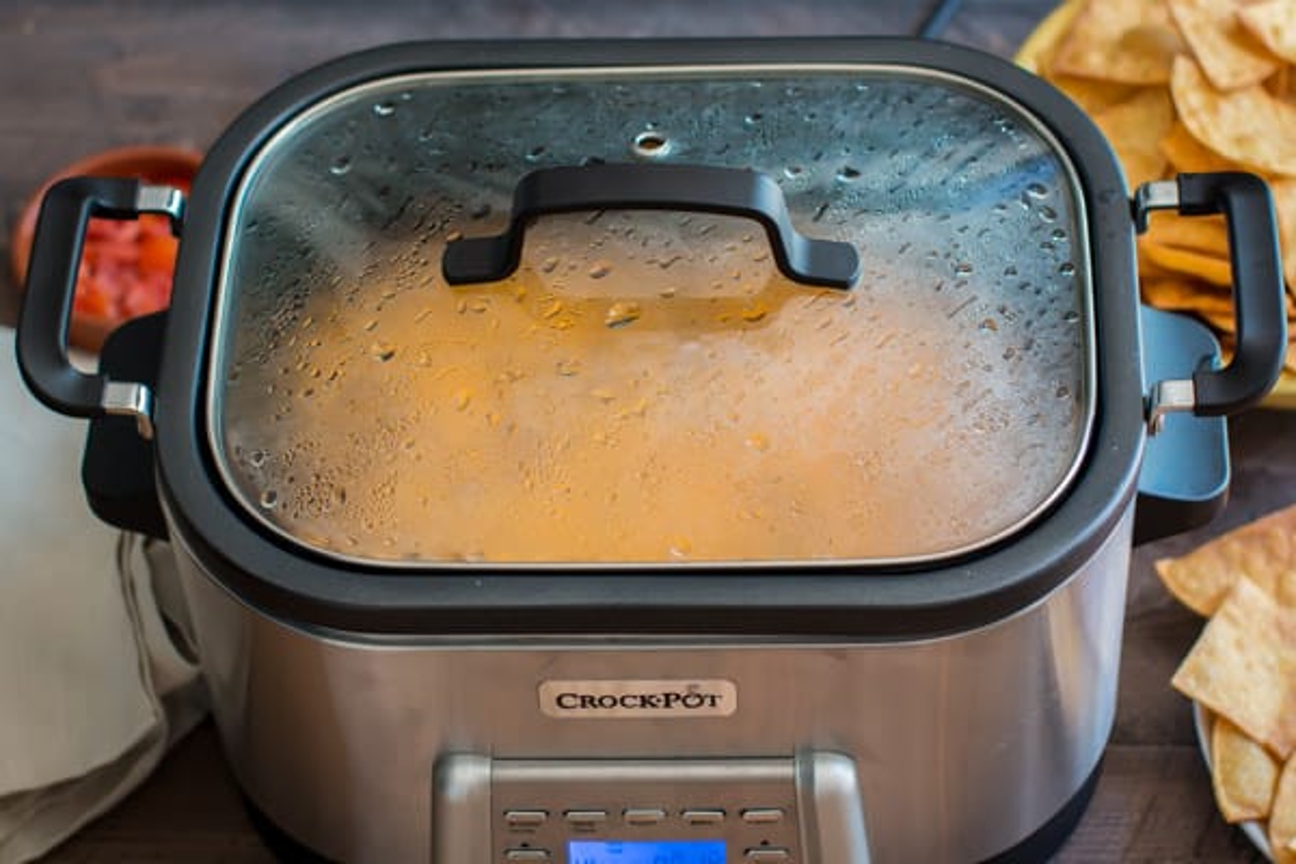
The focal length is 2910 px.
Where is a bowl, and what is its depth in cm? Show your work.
Pixel: (100, 167)
Opposite edges: (20, 290), (150, 145)
Apparent span = sqrt((150 - 20)^2 + (290 - 145)^2) = 195 px
True span ≈ 9.5 cm
Depth = focal length * true span / apparent span = 2910 * 9.5 / 195 = 141.8 cm
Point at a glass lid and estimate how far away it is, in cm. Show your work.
Pixel: (655, 318)
Opposite edges: (214, 325), (1083, 312)
Apparent span = sqrt((1083 - 214)^2 + (325 - 312)^2) = 869 px
True span ≈ 32.1 cm
Depth = focal length * true span / apparent span = 2910 * 32.1 / 869 = 107.5 cm
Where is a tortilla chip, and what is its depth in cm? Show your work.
Pixel: (1240, 774)
Opposite edges: (1221, 718), (1256, 817)
Apparent span = sqrt((1256 - 1221)^2 + (817 - 718)^2) = 105 px
True span ≈ 4.3 cm
Depth = focal length * true span / apparent span = 2910 * 4.3 / 105 = 119.2 cm
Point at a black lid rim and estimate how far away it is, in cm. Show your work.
Pixel: (657, 592)
Opposite edges: (165, 428), (1141, 394)
Apparent span = sqrt((1141 - 165)^2 + (428 - 394)^2) = 977 px
True span ≈ 34.4 cm
Depth = focal length * true span / apparent span = 2910 * 34.4 / 977 = 102.5 cm
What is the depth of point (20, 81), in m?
1.54
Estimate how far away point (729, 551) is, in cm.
103.0
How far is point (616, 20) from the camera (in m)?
1.56
